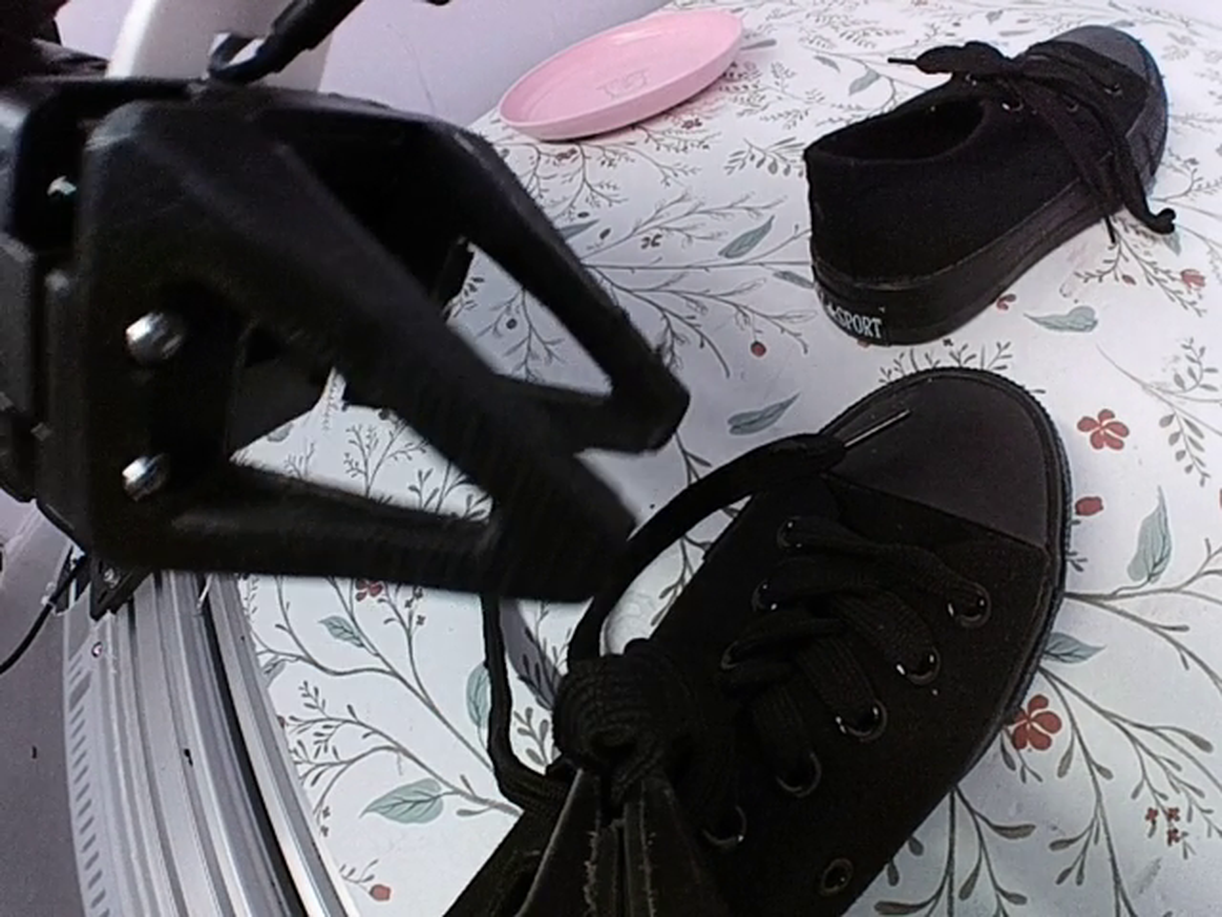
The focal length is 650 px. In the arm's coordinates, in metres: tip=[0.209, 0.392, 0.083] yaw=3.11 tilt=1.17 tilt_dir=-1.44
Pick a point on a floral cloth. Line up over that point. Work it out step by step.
Floral cloth: pixel (1089, 812)
Going straight down, the gripper lands at: (729, 830)
Error right in the image ≈ 0.091 m
Error up in the image ≈ -0.016 m (as if seen from straight overhead; perspective puts the point's pixel above the landing spot)
Image right, in the arm's axes = (cos(yaw), sin(yaw)) = (cos(3.11), sin(3.11)) = (-1.000, 0.032)
Image up, in the arm's axes = (-sin(yaw), cos(yaw)) = (-0.032, -1.000)
Move = error right × image right + error up × image up = 0.091 × (-1.000, 0.032) + (-0.016) × (-0.032, -1.000) = (-0.090, 0.019) m
Goal = tip + move = (0.209, 0.392) + (-0.090, 0.019) = (0.119, 0.411) m
Distance to move = √((-0.090)² + 0.019²) = 0.092 m
Lined up before moving (within 0.02 m)? 0.092 ≥ 0.02, so no
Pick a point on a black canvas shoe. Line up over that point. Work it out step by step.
Black canvas shoe: pixel (948, 191)
Going straight down, the gripper lands at: (729, 830)
Error right in the image ≈ 0.111 m
Error up in the image ≈ 0.165 m
Image right, in the arm's axes = (cos(yaw), sin(yaw)) = (cos(3.11), sin(3.11)) = (-1.000, 0.032)
Image up, in the arm's axes = (-sin(yaw), cos(yaw)) = (-0.032, -1.000)
Move = error right × image right + error up × image up = 0.111 × (-1.000, 0.032) + 0.165 × (-0.032, -1.000) = (-0.116, -0.161) m
Goal = tip + move = (0.209, 0.392) + (-0.116, -0.161) = (0.093, 0.231) m
Distance to move = √((-0.116)² + (-0.161)²) = 0.198 m
Lined up before moving (within 0.02 m)? 0.198 ≥ 0.02, so no
